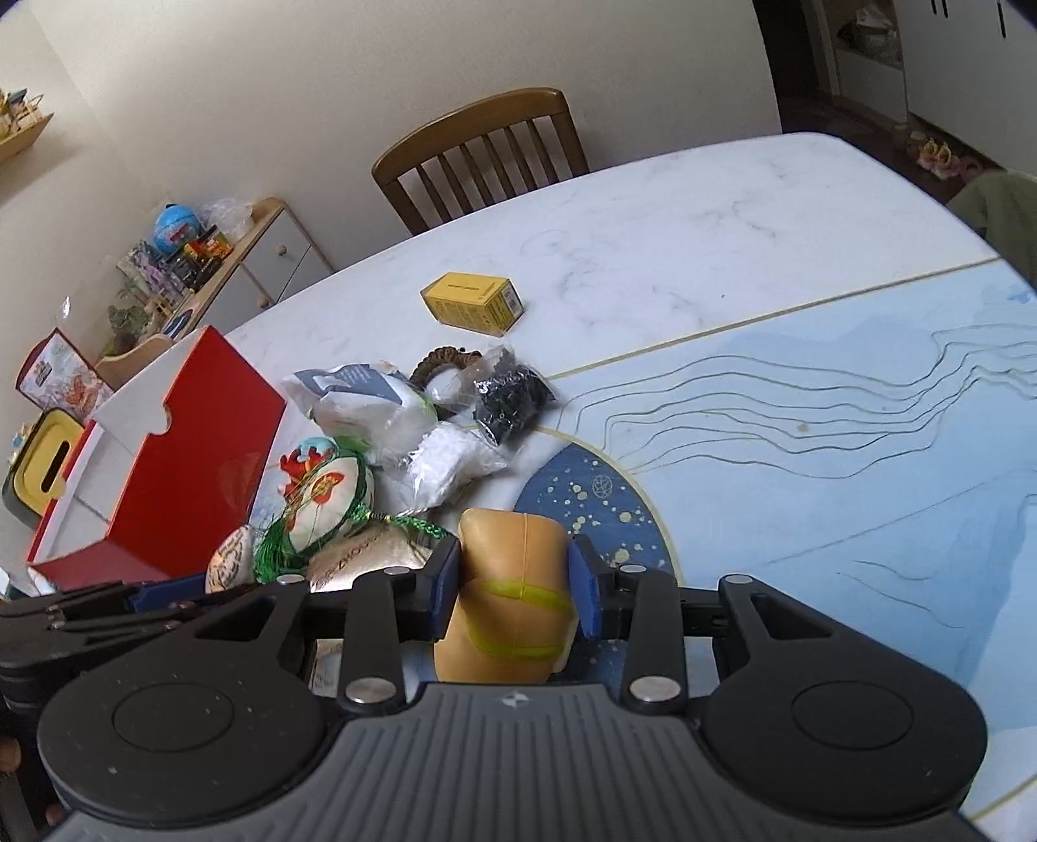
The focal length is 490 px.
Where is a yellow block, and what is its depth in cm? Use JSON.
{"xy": [473, 302], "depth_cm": 32.8}
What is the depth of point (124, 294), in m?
0.792
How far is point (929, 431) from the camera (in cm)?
17.3
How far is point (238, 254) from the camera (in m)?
0.888
